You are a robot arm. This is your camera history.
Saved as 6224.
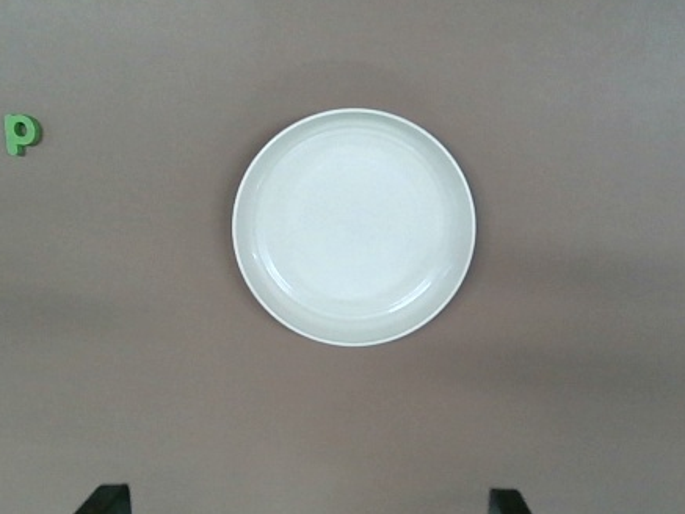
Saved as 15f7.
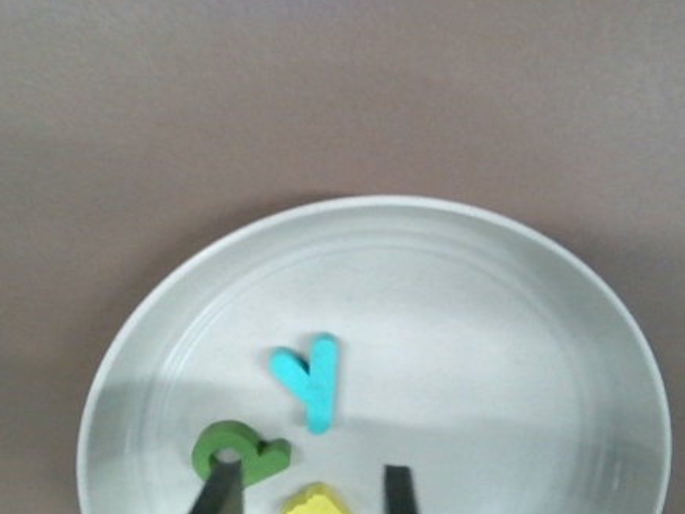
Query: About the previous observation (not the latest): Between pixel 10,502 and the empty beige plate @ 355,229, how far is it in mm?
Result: The distance is about 441 mm.
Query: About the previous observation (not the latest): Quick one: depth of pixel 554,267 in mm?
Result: Approximately 527 mm.
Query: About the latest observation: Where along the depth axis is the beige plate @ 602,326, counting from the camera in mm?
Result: Roughly 195 mm from the viewpoint.
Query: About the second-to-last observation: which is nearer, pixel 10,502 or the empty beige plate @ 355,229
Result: That would be the empty beige plate @ 355,229.
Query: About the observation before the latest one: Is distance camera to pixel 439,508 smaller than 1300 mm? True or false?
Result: true
